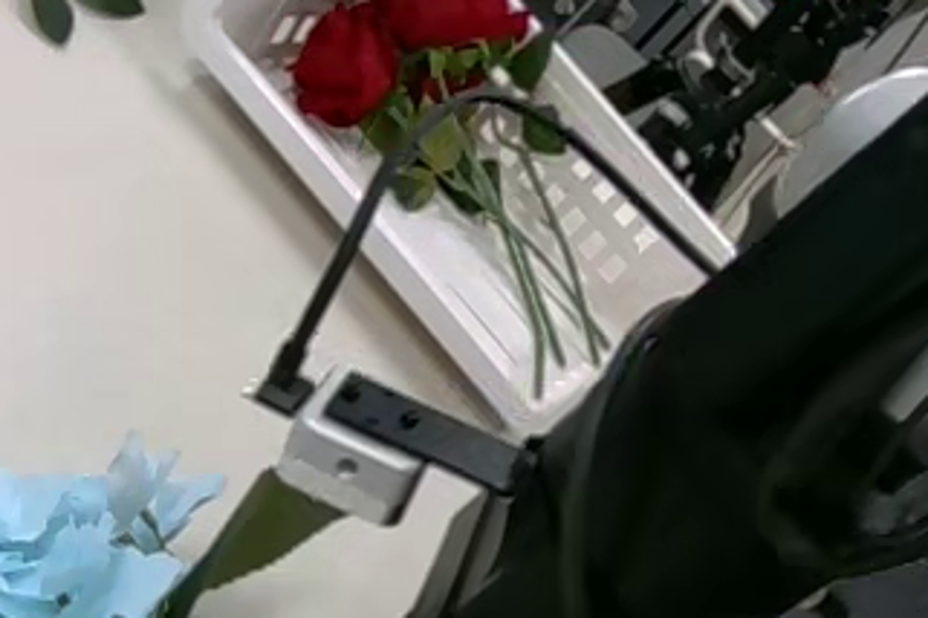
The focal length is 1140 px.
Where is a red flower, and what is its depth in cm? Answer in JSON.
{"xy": [345, 64], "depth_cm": 75.3}
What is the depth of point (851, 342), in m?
0.263
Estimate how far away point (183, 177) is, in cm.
65.9
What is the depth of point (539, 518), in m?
0.317
